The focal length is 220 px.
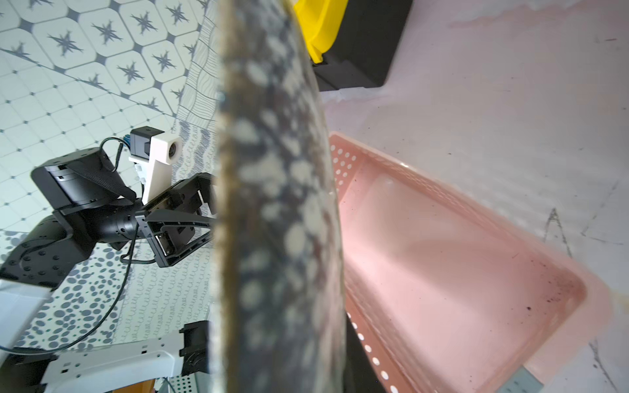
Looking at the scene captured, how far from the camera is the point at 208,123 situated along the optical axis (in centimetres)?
66.2

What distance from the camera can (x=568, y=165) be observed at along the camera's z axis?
0.192 meters

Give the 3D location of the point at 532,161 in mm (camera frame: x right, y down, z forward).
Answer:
(212, -28, 211)

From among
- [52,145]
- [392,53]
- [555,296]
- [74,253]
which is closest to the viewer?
[555,296]

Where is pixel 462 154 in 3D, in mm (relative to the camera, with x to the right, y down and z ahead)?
(179, -42, 260)

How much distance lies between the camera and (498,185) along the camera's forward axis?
8.94 inches

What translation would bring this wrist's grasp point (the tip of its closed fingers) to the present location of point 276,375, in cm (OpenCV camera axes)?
(-0.8, -1.6, -5.0)

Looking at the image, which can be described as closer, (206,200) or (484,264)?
(484,264)

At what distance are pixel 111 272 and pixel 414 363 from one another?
30.76 inches

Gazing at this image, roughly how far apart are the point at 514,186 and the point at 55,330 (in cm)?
102.2

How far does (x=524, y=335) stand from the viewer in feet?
0.617

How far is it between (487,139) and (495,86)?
0.196ft

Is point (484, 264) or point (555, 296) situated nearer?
point (555, 296)

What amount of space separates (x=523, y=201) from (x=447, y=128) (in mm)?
113

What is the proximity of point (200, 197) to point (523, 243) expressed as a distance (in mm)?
395

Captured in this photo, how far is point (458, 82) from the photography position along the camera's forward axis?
0.282m

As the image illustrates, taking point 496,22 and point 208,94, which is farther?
point 208,94

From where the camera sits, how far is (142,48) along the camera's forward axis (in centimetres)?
54.6

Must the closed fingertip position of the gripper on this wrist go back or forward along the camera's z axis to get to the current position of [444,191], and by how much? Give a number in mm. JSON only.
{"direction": "forward", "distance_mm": 112}

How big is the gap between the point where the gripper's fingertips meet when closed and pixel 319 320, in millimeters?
42

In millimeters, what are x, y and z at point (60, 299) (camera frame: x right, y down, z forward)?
(-661, 263, 579)

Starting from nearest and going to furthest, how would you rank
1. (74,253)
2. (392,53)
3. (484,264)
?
(484,264) → (74,253) → (392,53)

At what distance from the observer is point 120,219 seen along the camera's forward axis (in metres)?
0.292

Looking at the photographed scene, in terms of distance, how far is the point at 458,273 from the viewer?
23.8 cm

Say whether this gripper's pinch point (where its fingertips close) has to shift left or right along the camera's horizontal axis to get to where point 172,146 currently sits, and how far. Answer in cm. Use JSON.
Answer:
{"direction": "left", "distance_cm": 17.9}

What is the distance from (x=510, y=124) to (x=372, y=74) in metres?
0.201

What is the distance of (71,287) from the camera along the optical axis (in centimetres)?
58.5
